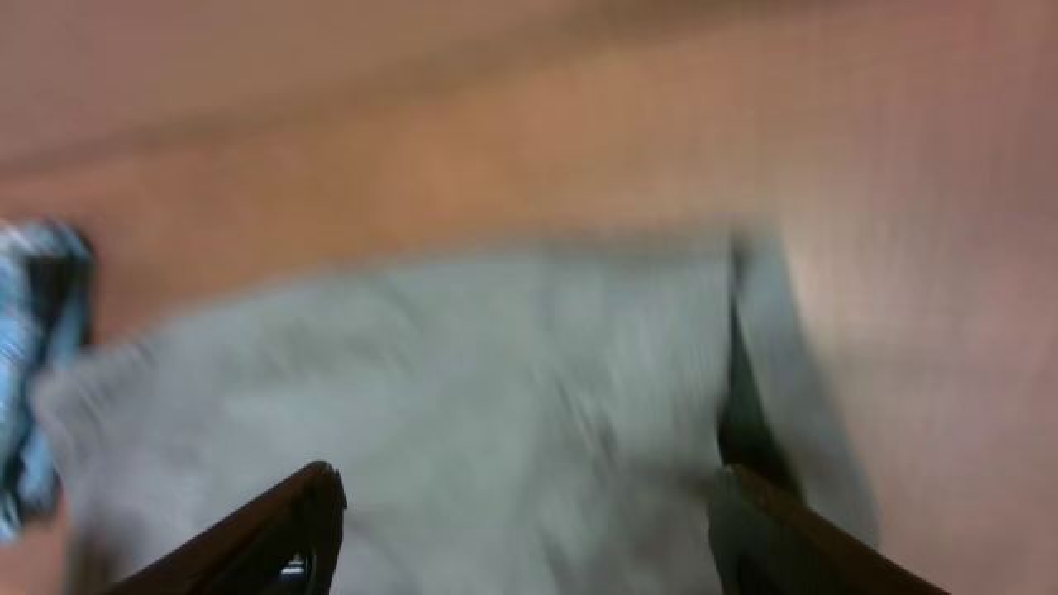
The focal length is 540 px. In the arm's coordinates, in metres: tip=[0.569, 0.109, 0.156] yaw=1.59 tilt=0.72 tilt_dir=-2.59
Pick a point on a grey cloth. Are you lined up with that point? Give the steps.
Grey cloth: at (498, 379)
Going straight down, the gripper lands at: (670, 431)
Error right in the image ≈ -0.089 m
Error up in the image ≈ 0.024 m
Image right, in the arm's axes = (cos(yaw), sin(yaw)) = (cos(1.59), sin(1.59)) = (-0.019, 1.000)
Image up, in the arm's axes = (-sin(yaw), cos(yaw)) = (-1.000, -0.019)
Move = error right × image right + error up × image up = -0.089 × (-0.019, 1.000) + 0.024 × (-1.000, -0.019) = (-0.022, -0.089) m
Goal = tip + move = (0.569, 0.109) + (-0.022, -0.089) = (0.547, 0.020) m
Distance to move = √((-0.022)² + (-0.089)²) = 0.092 m
Lined up (within 0.02 m)? 0.092 ≥ 0.02, so no
